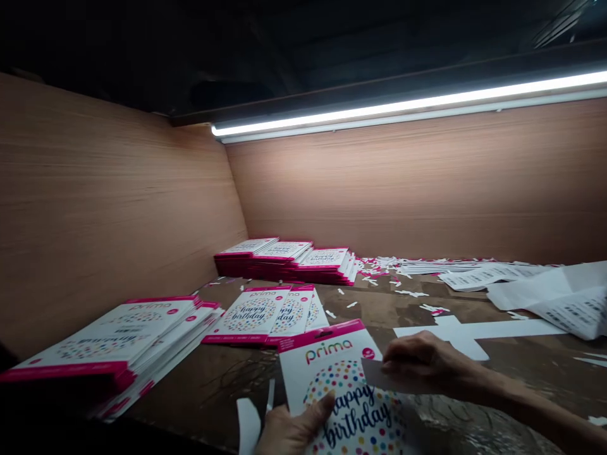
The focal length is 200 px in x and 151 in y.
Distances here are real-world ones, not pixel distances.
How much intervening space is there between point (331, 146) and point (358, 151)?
0.083m

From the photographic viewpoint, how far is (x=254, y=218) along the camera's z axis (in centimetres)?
81.2

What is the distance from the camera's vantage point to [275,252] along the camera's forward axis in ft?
2.150

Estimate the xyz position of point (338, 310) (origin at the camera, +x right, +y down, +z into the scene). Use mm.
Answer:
(84, 259, 461)

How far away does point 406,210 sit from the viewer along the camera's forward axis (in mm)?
631

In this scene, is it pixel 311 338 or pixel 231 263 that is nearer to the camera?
pixel 311 338

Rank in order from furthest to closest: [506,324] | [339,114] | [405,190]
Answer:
1. [405,190]
2. [339,114]
3. [506,324]

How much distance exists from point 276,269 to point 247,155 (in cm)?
50.1

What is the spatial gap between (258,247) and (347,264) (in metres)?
0.307

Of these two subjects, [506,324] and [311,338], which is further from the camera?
[506,324]

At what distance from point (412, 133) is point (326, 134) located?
0.241m

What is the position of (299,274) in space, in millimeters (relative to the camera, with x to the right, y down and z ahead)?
(-10, 185, 597)

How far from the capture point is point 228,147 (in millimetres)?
702

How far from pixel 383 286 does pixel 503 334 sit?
251 millimetres

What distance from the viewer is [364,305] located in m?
0.469

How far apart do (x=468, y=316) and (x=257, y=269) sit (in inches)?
22.04

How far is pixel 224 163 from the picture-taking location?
2.268 feet

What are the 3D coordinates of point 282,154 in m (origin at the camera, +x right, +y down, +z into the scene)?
(-0.065, -0.310, 0.640)

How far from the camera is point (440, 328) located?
14.42 inches

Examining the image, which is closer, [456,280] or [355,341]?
[355,341]

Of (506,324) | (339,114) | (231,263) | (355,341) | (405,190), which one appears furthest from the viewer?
(231,263)

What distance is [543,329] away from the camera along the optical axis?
33.7cm

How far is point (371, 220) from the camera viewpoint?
675mm
